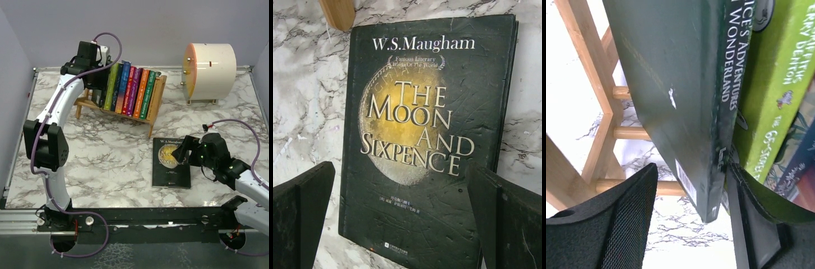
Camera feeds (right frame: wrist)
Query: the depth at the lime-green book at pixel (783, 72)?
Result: Approx. 9.3 cm
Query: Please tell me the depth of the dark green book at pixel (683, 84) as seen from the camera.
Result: Approx. 11.6 cm
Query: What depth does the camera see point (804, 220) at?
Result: Approx. 3.8 cm
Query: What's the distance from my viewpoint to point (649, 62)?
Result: Approx. 14.9 cm
